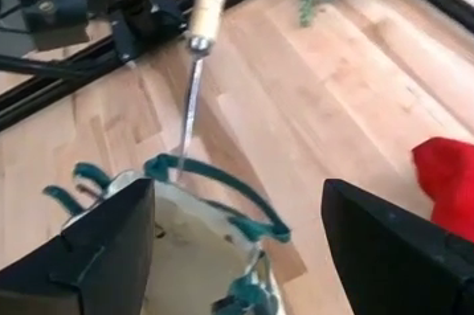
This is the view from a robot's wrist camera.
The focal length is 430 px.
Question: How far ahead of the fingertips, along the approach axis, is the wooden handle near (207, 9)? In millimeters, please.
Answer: 160 millimeters

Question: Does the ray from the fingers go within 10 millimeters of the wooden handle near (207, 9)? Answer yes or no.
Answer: no

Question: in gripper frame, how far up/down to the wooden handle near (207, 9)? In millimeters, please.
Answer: 29 millimeters up

